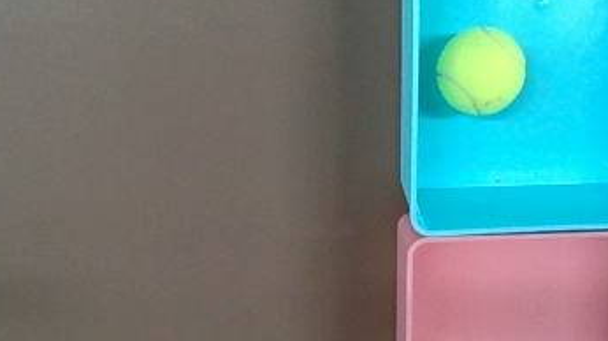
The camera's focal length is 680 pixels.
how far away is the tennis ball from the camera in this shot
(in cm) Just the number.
49.1
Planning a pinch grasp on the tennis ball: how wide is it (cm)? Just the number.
6.3
